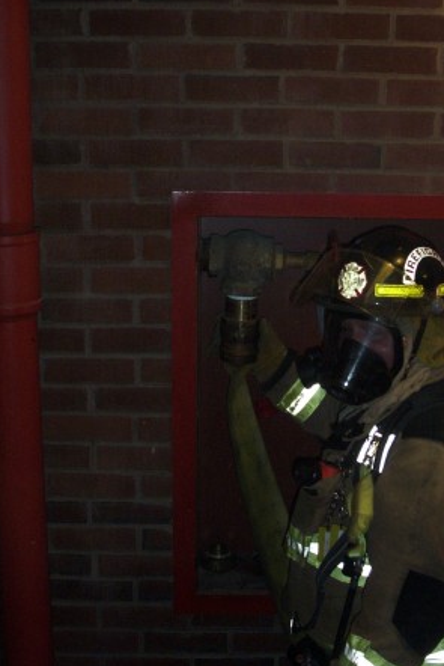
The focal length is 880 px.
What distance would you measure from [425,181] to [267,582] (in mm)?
1632

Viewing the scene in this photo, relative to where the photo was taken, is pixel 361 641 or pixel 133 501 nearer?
pixel 361 641

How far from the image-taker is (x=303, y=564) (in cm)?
300

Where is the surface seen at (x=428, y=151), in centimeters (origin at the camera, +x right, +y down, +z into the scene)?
(73, -65, 312)

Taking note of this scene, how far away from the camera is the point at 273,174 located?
3.13 meters

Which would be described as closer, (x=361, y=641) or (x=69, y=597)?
(x=361, y=641)

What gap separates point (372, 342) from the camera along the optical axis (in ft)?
9.40

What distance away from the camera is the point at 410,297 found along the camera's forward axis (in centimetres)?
281

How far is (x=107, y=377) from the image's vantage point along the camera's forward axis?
10.8 feet

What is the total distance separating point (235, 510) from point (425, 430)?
132cm

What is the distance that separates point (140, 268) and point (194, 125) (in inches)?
21.4

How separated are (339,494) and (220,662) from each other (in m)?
1.08

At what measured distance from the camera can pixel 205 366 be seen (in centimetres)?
365

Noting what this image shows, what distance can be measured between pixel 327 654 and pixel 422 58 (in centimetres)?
208

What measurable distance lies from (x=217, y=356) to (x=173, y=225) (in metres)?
0.71

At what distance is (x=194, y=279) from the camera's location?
10.5ft

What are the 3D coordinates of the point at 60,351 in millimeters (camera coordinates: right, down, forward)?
(-593, 69, 3287)

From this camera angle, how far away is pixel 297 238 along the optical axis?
356cm

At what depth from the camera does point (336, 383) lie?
2873 millimetres

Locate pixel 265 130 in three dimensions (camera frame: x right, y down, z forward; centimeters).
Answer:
(15, -71, 310)
